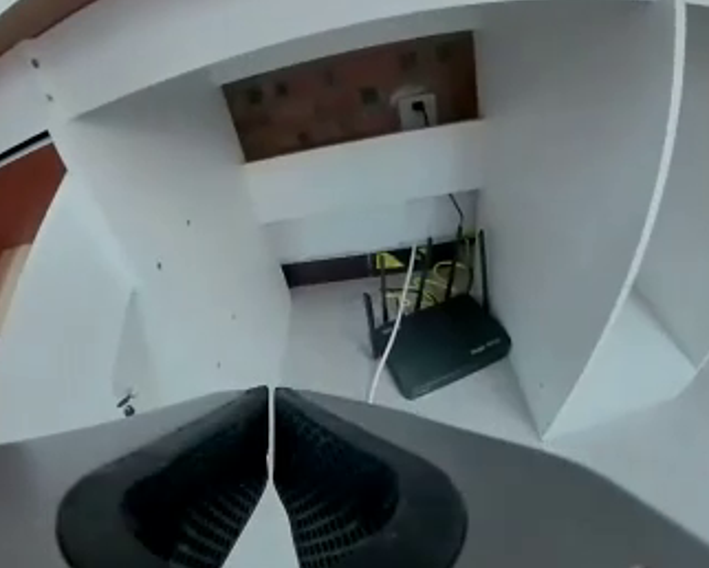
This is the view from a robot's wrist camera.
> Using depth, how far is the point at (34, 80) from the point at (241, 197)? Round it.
Roughly 18 inches.
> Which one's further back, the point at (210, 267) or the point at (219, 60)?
The point at (210, 267).
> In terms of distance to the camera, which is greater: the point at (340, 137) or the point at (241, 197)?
The point at (340, 137).
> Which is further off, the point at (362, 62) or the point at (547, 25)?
The point at (362, 62).
